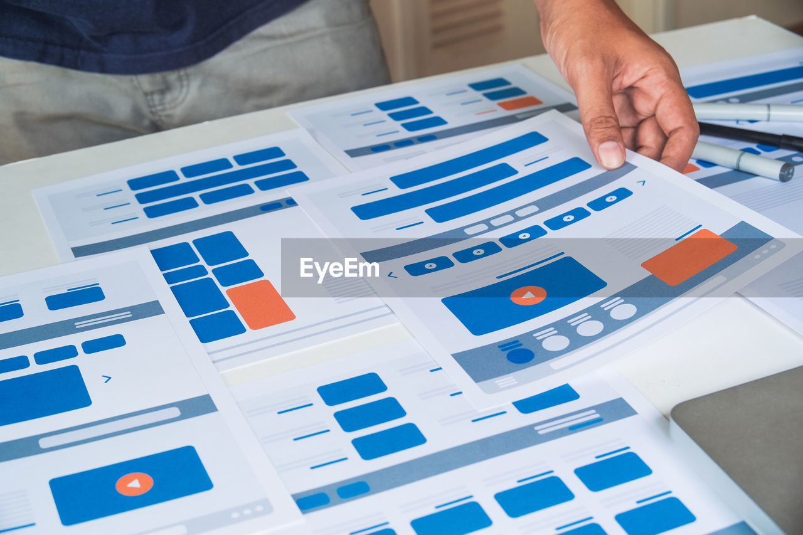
Relative to the camera, the white sheet of paper at (466,454) sits at a depth of 63.9 centimeters.
The real-world length of the white sheet of paper at (466,454) comes to approximately 27.0 centimeters.
